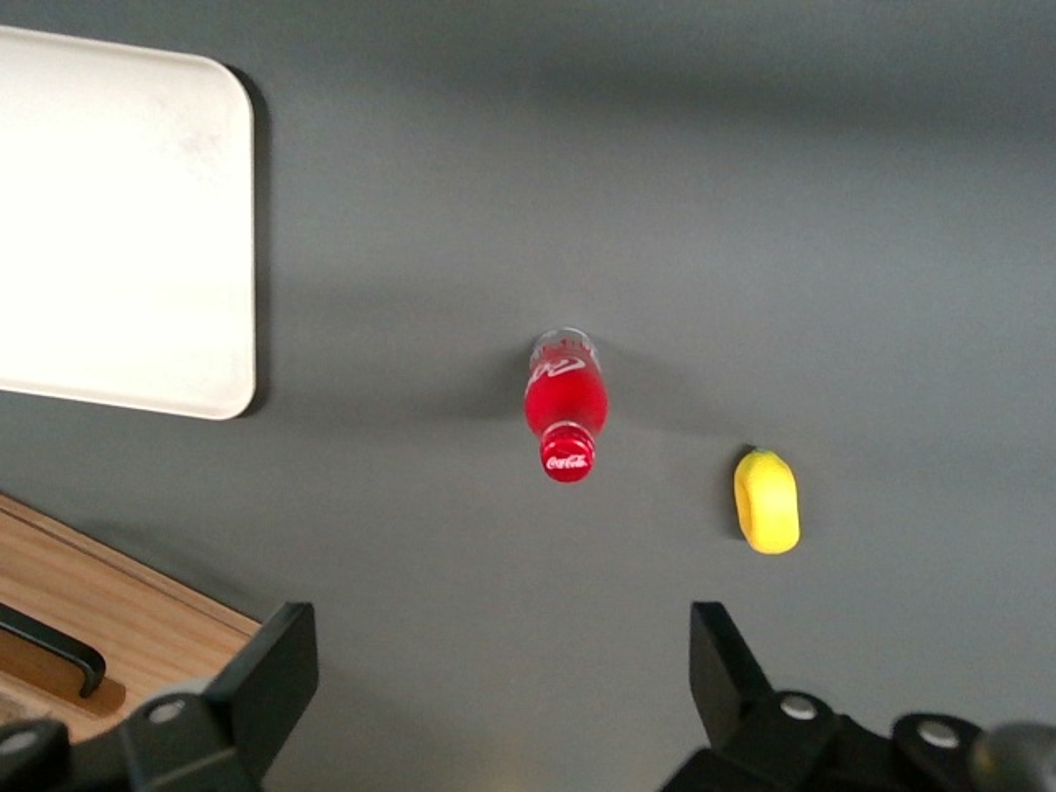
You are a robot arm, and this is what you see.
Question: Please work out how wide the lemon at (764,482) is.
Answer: Around 4.4cm across.

